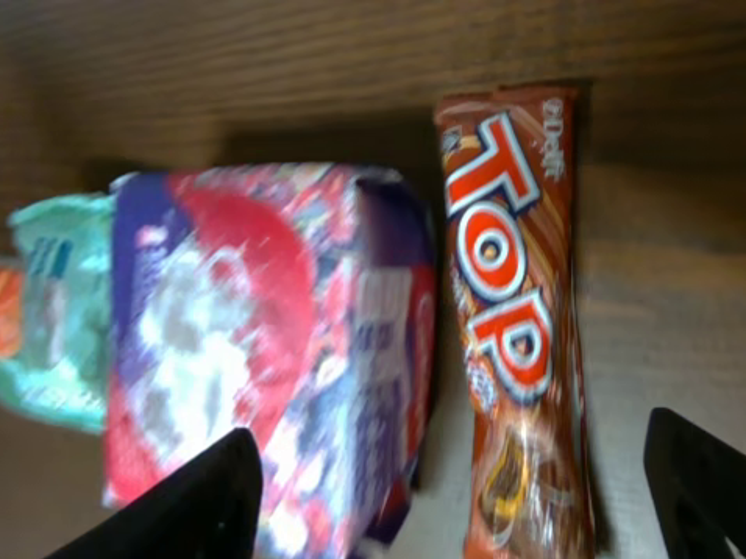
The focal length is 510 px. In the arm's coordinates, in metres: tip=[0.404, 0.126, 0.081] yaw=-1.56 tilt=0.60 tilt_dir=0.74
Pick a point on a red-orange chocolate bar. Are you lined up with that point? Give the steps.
Red-orange chocolate bar: at (507, 149)
Spot straight below the gripper: (528, 393)
Error right in the picture ~ -0.008 m
Error up in the picture ~ 0.076 m
Picture right, in the arm's axes = (cos(yaw), sin(yaw)) = (cos(-1.56), sin(-1.56)) = (0.011, -1.000)
Picture up, in the arm's axes = (-sin(yaw), cos(yaw)) = (1.000, 0.011)
Move = error right * picture right + error up * picture up = -0.008 * (0.011, -1.000) + 0.076 * (1.000, 0.011) = (0.076, 0.009) m
Goal = tip + move = (0.404, 0.126) + (0.076, 0.009) = (0.480, 0.135) m
Length of the move = sqrt(0.076**2 + 0.009**2) = 0.077 m
Lined up (within 0.02 m)? 0.077 >= 0.02, so no
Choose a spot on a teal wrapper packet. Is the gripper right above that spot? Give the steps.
Teal wrapper packet: at (46, 383)
Spot straight below the gripper: (528, 393)
Error right in the picture ~ -0.225 m
Error up in the picture ~ -0.015 m
Picture right, in the arm's axes = (cos(yaw), sin(yaw)) = (cos(-1.56), sin(-1.56)) = (0.011, -1.000)
Picture up, in the arm's axes = (-sin(yaw), cos(yaw)) = (1.000, 0.011)
Move = error right * picture right + error up * picture up = -0.225 * (0.011, -1.000) + (-0.015) * (1.000, 0.011) = (-0.017, 0.225) m
Goal = tip + move = (0.404, 0.126) + (-0.017, 0.225) = (0.387, 0.351) m
Length of the move = sqrt((-0.017)**2 + 0.225**2) = 0.226 m
Lined up (within 0.02 m)? 0.226 >= 0.02, so no
